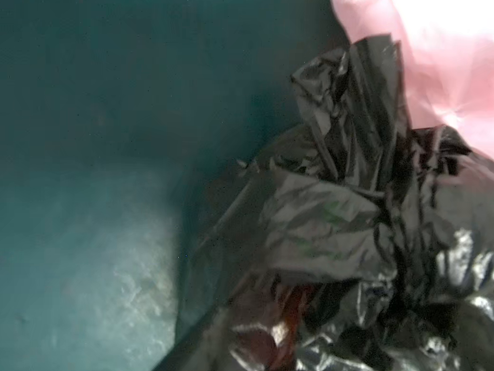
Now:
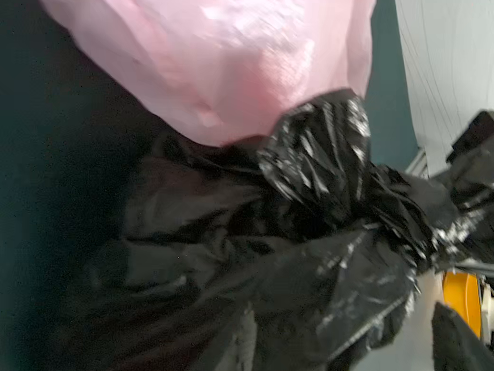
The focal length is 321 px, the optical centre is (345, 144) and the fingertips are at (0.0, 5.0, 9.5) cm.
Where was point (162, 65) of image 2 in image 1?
[420, 60]
